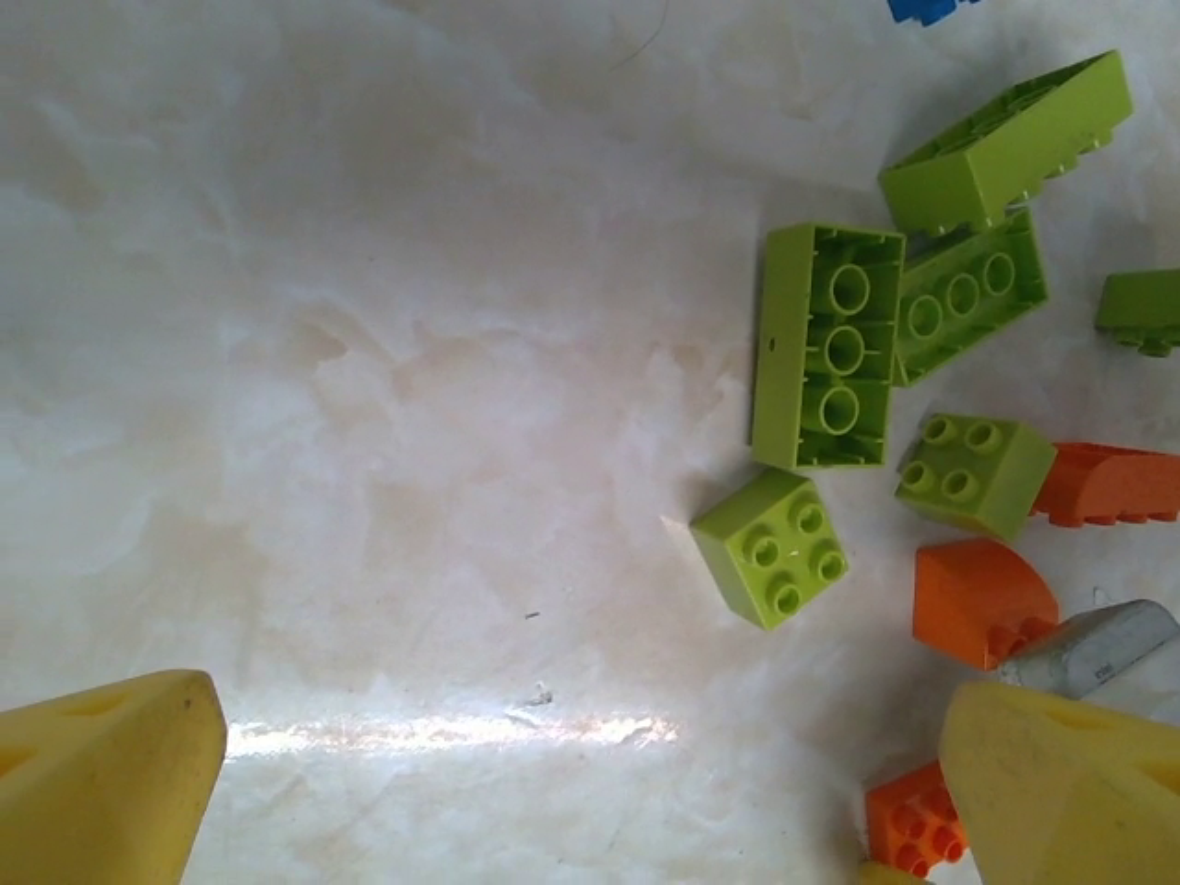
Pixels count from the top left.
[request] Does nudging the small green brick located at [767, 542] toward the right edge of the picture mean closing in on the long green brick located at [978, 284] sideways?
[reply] Yes.
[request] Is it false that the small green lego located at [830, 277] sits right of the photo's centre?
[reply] No.
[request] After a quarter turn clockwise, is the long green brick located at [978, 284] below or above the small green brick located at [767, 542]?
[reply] Below.
